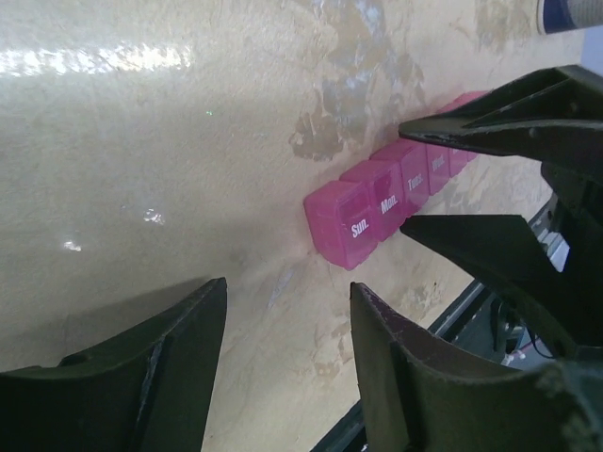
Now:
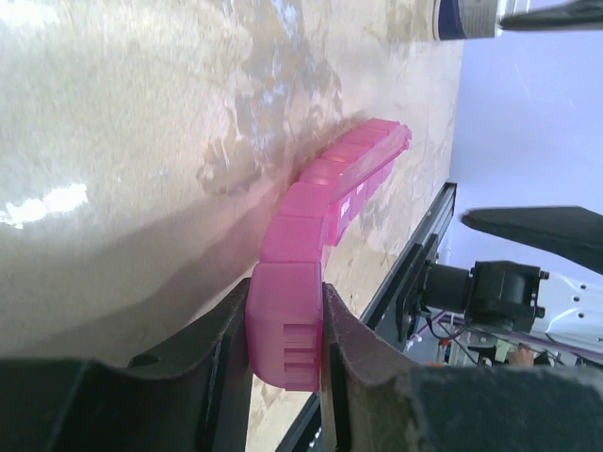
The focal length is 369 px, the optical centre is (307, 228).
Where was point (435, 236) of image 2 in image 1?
[544, 246]
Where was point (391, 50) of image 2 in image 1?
[482, 45]
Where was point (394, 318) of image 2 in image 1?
[488, 322]
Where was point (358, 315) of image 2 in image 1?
[442, 309]
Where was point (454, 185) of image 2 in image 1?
hidden
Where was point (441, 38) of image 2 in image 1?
[547, 31]
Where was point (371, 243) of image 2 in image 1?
hidden
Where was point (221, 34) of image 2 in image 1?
[312, 31]
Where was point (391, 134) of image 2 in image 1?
hidden
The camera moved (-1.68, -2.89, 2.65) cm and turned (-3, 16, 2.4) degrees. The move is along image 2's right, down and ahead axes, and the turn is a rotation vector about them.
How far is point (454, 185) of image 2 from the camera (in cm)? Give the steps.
Match in image 1: hidden, so can't triangulate
Estimated depth ≈ 74.0 cm
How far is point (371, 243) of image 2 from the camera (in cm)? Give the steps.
Match in image 1: hidden, so can't triangulate
Estimated depth ≈ 33.1 cm
